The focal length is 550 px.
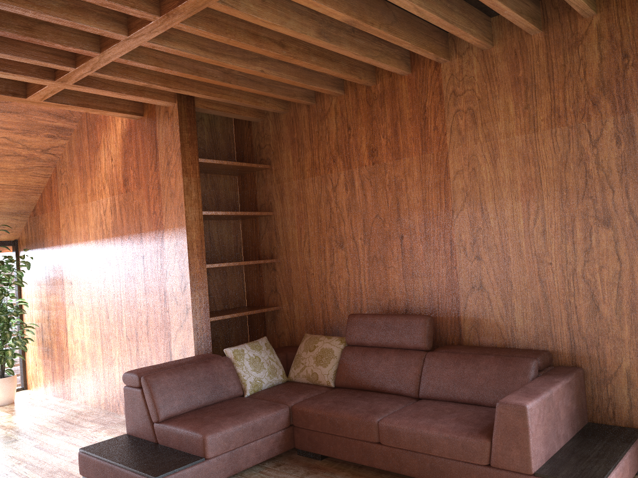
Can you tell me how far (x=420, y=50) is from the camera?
3.16 meters

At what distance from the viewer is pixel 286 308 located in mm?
4379

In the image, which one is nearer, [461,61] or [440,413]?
[440,413]

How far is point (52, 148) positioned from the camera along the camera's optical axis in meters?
4.91

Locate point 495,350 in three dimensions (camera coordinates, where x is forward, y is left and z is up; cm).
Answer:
(309, -93, -61)

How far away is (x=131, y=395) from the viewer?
10.7 feet

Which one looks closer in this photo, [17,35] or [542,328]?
[17,35]

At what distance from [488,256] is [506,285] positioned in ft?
0.66

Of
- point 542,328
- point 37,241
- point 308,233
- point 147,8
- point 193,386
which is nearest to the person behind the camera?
point 147,8

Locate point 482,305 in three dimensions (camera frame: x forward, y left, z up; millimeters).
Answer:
(3294, -921, -377)

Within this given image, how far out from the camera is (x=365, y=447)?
9.53ft

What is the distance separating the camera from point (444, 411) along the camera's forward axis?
283 cm

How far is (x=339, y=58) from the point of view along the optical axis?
11.4ft

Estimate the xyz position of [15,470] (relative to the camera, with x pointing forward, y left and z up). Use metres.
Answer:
(3.35, 1.89, -1.39)

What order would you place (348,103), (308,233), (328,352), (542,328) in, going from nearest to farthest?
(542,328), (328,352), (348,103), (308,233)

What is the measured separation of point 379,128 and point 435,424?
6.47 feet

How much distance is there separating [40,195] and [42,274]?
0.77m

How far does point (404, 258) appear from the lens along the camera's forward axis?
3.64m

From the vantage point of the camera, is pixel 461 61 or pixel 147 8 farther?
pixel 461 61

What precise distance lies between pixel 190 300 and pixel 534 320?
222 cm

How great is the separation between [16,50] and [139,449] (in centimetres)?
219

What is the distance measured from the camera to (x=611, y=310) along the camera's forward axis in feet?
9.29

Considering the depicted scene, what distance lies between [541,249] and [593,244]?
0.27 metres
